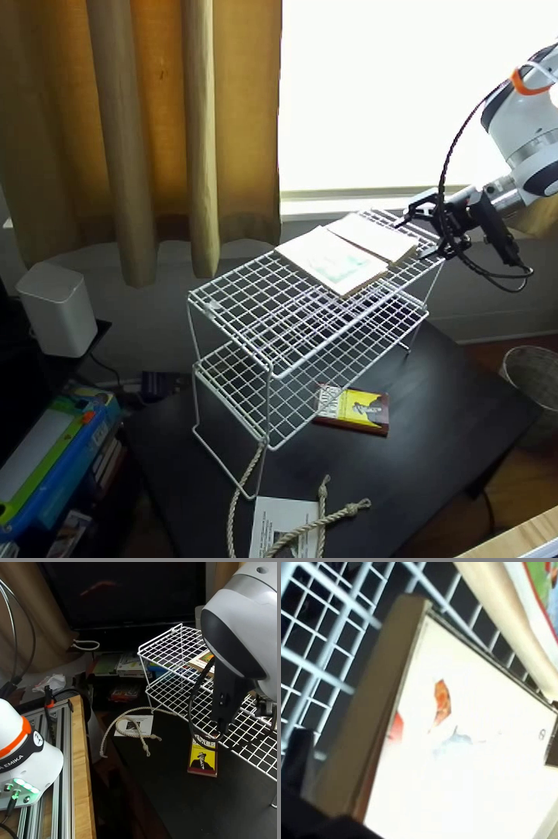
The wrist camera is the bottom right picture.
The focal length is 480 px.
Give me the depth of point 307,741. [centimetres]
13.9 cm
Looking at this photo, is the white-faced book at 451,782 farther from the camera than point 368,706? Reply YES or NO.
YES
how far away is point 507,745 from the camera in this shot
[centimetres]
26.5 cm
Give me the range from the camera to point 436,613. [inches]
7.2 in
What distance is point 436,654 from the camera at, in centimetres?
18.8 cm
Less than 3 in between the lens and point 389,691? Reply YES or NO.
NO
